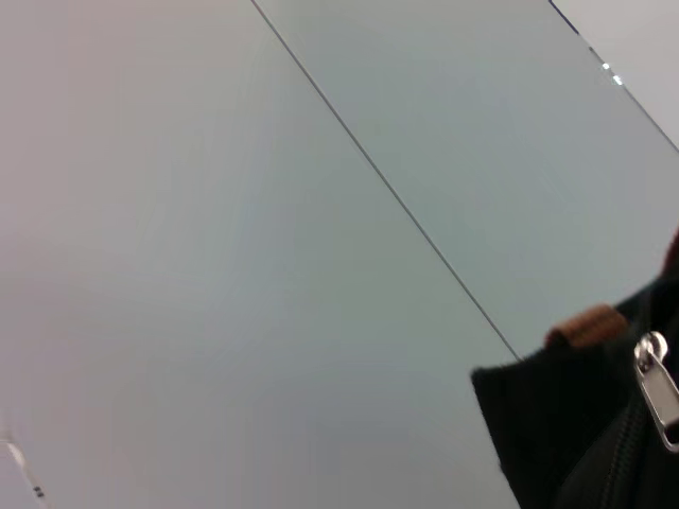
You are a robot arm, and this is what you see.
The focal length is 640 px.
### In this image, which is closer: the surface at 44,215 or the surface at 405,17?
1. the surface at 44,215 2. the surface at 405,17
1

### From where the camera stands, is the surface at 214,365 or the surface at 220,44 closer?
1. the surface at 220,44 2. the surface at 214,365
2

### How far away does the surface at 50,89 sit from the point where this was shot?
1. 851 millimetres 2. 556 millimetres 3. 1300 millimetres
2

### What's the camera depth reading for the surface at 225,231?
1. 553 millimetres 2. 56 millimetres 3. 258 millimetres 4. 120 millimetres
1

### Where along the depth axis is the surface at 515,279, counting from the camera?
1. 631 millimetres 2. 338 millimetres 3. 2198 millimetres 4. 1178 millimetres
1

